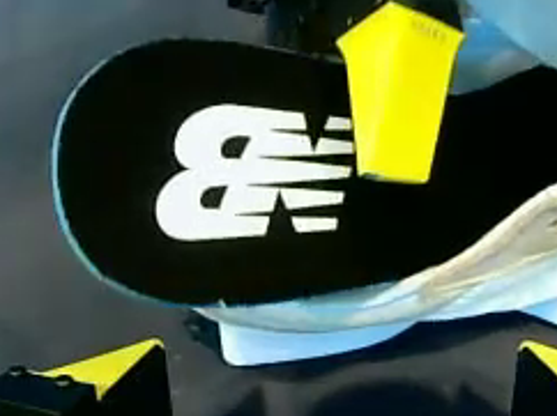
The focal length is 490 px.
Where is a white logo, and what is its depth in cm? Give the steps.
Position in the image: (277, 155)
Edges: (255, 109), (255, 235)
Apparent size = 235 − 109 = 126 px
Real size ≈ 2.7 cm
Depth = focal length × real size ÷ apparent size = 490 × 2.7 ÷ 126 = 10.5 cm
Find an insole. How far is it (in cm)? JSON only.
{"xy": [205, 162], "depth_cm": 9.5}
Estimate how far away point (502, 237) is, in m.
0.111
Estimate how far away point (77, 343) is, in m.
0.209
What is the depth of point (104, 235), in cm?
8.2
